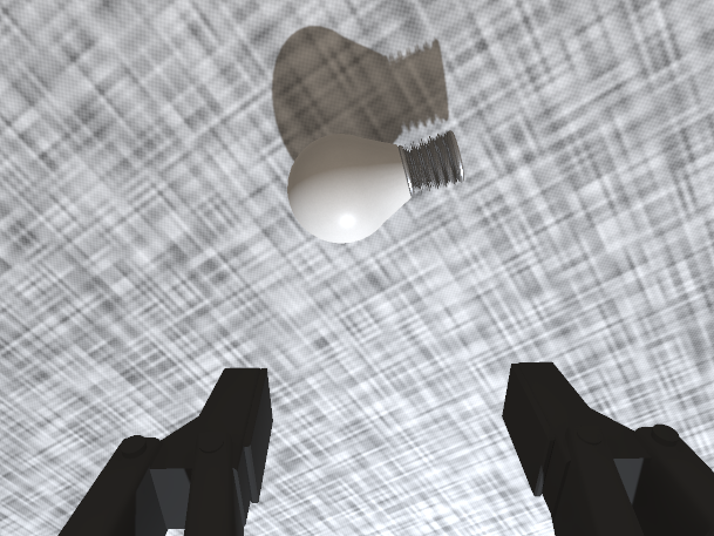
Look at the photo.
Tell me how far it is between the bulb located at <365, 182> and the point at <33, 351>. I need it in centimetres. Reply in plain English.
The 3D distance between the bulb located at <365, 182> and the point at <33, 351> comes to 26 centimetres.

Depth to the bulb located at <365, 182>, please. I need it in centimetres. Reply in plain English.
In this image, the depth of the bulb located at <365, 182> is roughly 21 centimetres.

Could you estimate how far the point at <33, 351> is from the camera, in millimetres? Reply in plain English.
The distance from the camera to the point at <33, 351> is 317 millimetres.

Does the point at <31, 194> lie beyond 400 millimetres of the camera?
no

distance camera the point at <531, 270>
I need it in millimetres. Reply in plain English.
The estimated depth of the point at <531, 270> from the camera is 286 millimetres.

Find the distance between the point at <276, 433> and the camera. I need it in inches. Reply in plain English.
Relative to the camera, the point at <276, 433> sits at a depth of 14 inches.

